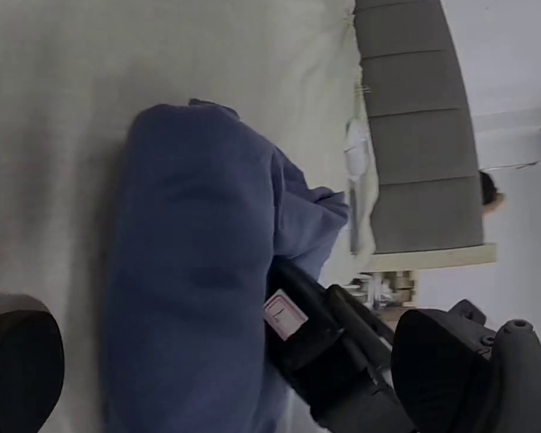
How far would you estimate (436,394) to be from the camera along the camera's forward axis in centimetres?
7.8

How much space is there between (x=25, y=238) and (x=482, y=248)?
850mm

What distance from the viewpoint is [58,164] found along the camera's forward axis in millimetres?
86

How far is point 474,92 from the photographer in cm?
283.1

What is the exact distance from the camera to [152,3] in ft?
0.40

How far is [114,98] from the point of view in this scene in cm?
10.7

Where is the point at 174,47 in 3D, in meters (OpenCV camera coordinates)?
(-0.045, -0.079, 0.139)

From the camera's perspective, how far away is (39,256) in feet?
0.27

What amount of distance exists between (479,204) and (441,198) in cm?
9.6

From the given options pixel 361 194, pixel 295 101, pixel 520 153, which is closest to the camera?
pixel 295 101

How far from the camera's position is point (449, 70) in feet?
2.29

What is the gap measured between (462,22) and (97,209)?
2.36 meters

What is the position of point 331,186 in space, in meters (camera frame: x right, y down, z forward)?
(0.091, -0.043, 0.494)

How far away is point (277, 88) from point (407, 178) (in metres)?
0.55

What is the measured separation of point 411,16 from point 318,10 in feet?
1.46

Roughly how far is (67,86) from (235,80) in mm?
133

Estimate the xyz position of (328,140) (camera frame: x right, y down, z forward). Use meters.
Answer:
(0.085, -0.109, 0.475)

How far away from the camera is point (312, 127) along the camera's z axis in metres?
0.39

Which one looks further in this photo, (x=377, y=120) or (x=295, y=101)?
(x=377, y=120)

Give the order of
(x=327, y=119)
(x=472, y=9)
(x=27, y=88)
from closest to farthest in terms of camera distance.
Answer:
(x=27, y=88), (x=327, y=119), (x=472, y=9)

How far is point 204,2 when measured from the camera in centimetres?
16.2

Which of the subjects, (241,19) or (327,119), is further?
(327,119)

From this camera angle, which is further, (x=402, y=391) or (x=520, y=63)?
(x=520, y=63)
